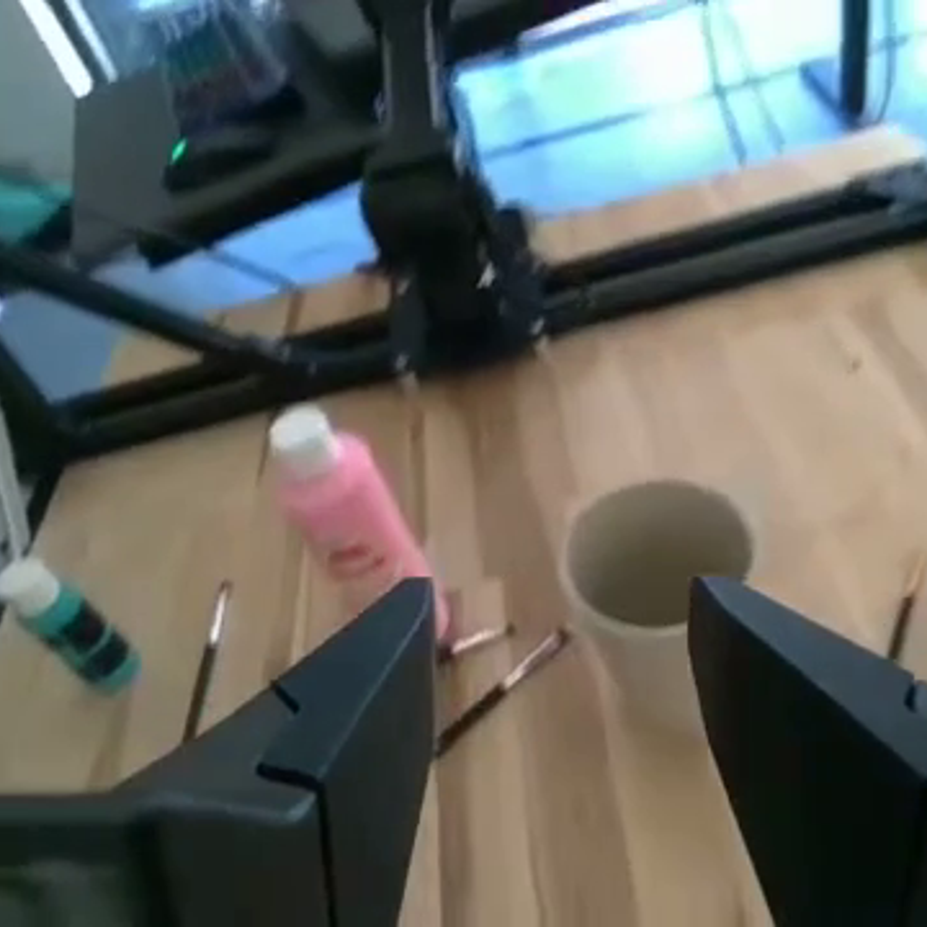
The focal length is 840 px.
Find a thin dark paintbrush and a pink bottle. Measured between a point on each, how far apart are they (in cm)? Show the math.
Thin dark paintbrush: pixel (552, 645), depth ≈ 45.6 cm
Pink bottle: pixel (336, 490), depth ≈ 38.5 cm
Offset in the image plane ≈ 13.5 cm
Depth offset = 45.6 − 38.5 = 7.1 cm
Total distance = √(offset in the image plane² + depth offset²) = √(13.5² + 7.1²) = 15.3 cm
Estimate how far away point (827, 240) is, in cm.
62.9
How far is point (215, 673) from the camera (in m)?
0.503
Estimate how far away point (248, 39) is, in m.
1.110
